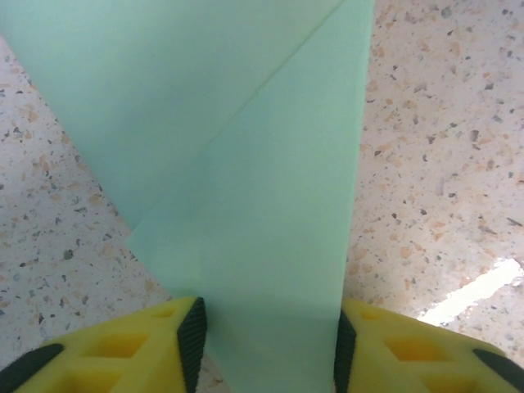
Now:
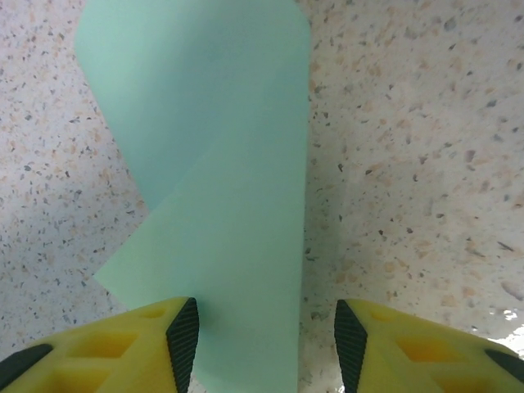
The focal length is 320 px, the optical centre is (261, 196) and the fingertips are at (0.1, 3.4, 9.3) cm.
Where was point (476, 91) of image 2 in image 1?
[475, 74]
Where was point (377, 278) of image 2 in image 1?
[394, 266]
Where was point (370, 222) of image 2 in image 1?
[382, 205]
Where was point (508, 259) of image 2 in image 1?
[518, 235]
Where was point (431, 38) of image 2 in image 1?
[430, 24]
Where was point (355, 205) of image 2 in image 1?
[366, 188]
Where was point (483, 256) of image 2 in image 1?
[495, 233]
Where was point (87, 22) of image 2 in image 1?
out of view
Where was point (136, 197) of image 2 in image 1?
[89, 189]
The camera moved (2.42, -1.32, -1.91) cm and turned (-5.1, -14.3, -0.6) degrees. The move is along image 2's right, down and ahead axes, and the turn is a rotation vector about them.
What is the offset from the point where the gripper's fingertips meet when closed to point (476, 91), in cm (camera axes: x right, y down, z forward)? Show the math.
Same point in image 1: (475, 74)
Lens distortion: small
Without the rotation = (475, 74) rotated by (5.1, 14.3, 0.6) degrees = (635, 7)
Shift in x = 635 - 476 = 159 px
Pixels from centre = 635 - 261 = 374 px
Depth = (focal length × move right - pixels from centre × move ahead) / shift = (320 × 2.42 - 374 × (-1.91)) / 159 = (774.4 - (-714.34)) / 159 = 1488.74 / 159 = 9.4 cm
Right of the camera = (x - centre x) × depth / focal length = (476 - 261) × 9.4 / 320 = 6.3 cm
Down from the camera = (y - centre y) × depth / focal length = (91 - 196) × 9.4 / 320 = -3.1 cm
Offset = (right, down, depth) - fingertips = (6.3, -3.1, 9.4) - (0.1, 3.4, 9.3) = (6.2, -6.5, 0.1) cm
Between the fingers? no
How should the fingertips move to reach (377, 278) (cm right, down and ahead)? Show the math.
Same point in image 1: (394, 266)
Lens distortion: small
Without the rotation = (394, 266) rotated by (5.1, 14.3, 0.6) degrees = (497, 247)
Shift in x = 497 - 377 = 120 px
Pixels from centre = 497 - 261 = 236 px
Depth = (focal length × move right - pixels from centre × move ahead) / shift = (320 × 2.42 - 236 × (-1.91)) / 120 = (774.4 - (-450.76)) / 120 = 1225.16 / 120 = 10.2 cm
Right of the camera = (x - centre x) × depth / focal length = (377 - 261) × 10.2 / 320 = 3.7 cm
Down from the camera = (y - centre y) × depth / focal length = (278 - 196) × 10.2 / 320 = 2.6 cm
Offset = (right, down, depth) - fingertips = (3.7, 2.6, 10.2) - (0.1, 3.4, 9.3) = (3.6, -0.8, 0.9) cm
Between the fingers? maybe
